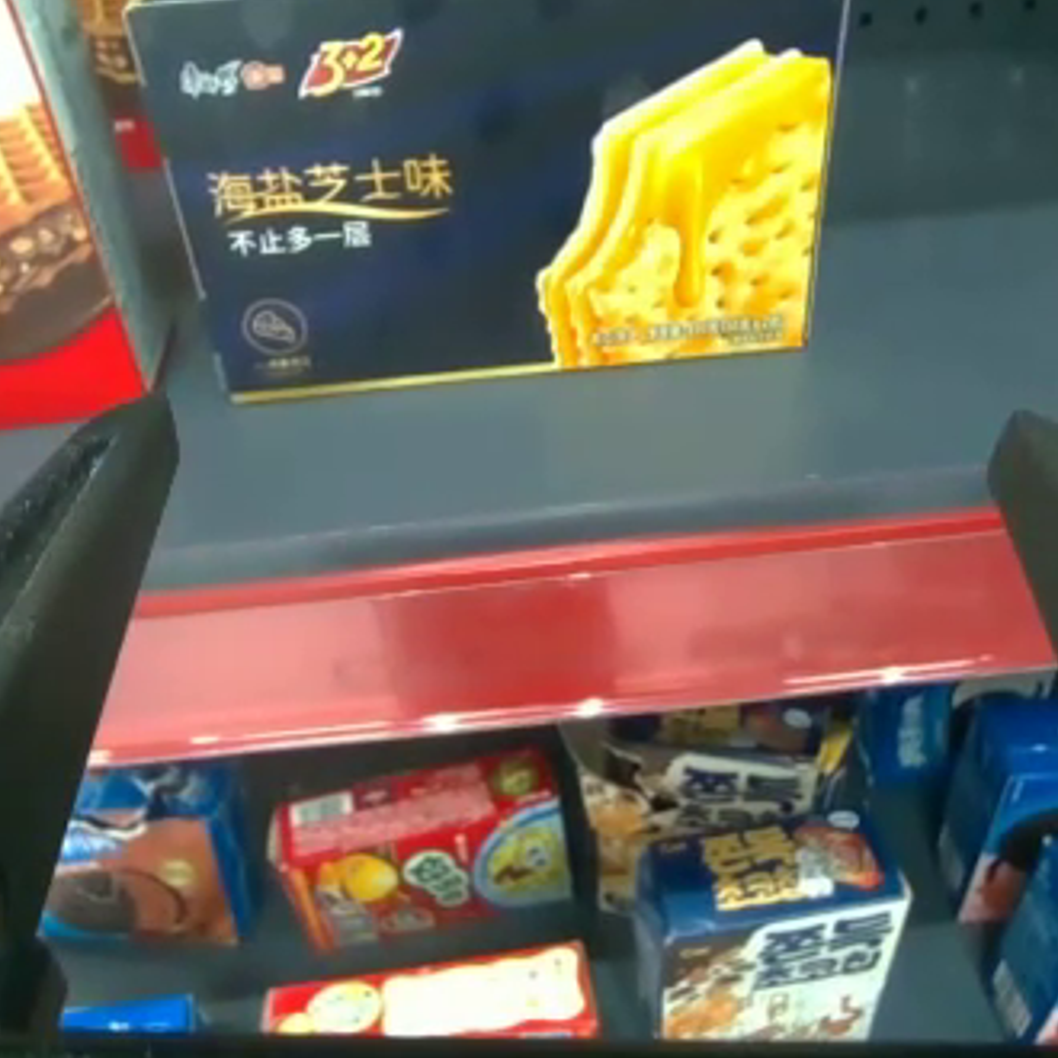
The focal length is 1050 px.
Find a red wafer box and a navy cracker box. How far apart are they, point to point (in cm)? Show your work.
Red wafer box: at (517, 995), depth ≈ 49.5 cm
Navy cracker box: at (495, 129), depth ≈ 24.7 cm
Offset across the image ≈ 32.6 cm
Depth offset = 49.5 - 24.7 = 24.8 cm
Total distance = √(offset across the image² + depth offset²) = √(32.6² + 24.8²) = 41.0 cm
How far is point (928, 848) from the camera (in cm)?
58.1
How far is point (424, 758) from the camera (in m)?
0.594
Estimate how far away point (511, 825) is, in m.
0.580
